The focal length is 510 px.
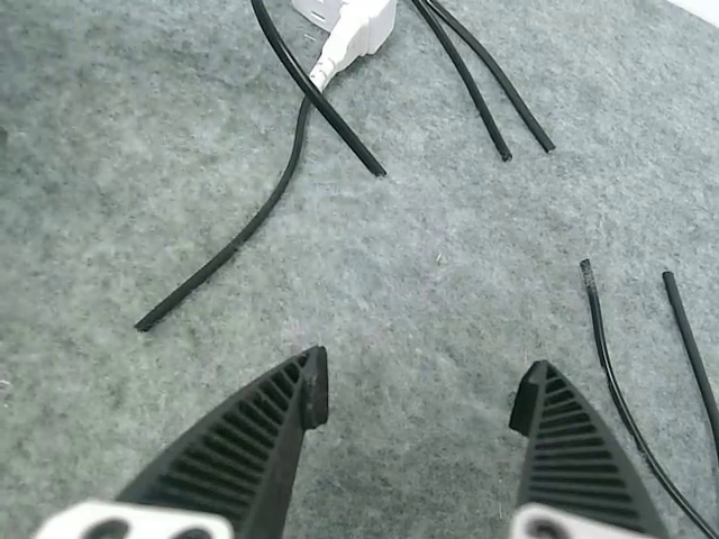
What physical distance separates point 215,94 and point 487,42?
144 millimetres

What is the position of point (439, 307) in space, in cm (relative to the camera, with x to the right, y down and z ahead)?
(2.7, 1.4, 19.0)

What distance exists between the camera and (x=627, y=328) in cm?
20.9

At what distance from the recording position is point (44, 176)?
171 mm

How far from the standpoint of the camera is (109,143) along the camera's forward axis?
182 millimetres

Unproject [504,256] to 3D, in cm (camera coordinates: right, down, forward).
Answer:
(5.6, -0.5, 20.8)

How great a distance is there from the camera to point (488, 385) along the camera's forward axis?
0.183m

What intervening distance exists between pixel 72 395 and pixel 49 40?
0.449 ft

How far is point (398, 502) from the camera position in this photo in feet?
0.522

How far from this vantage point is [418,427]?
170mm

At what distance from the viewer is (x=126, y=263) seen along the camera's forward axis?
16.7cm

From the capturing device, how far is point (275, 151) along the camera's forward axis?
0.199 metres

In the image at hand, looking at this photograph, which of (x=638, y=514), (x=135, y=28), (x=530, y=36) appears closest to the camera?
(x=638, y=514)

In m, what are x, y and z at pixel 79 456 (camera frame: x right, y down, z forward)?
(-0.081, 0.052, 0.142)

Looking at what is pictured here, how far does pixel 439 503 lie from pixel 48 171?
0.170 m

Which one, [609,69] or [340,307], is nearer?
[340,307]

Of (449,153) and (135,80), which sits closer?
(135,80)

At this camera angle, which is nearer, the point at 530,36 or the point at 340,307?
the point at 340,307

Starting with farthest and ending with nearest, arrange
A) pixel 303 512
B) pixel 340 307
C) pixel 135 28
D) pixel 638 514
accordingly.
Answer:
pixel 135 28
pixel 340 307
pixel 303 512
pixel 638 514

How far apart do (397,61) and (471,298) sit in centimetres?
11.9

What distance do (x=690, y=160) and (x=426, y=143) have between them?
0.152 m

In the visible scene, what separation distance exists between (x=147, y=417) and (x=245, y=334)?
0.123 ft

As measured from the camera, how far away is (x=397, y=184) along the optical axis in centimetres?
20.8
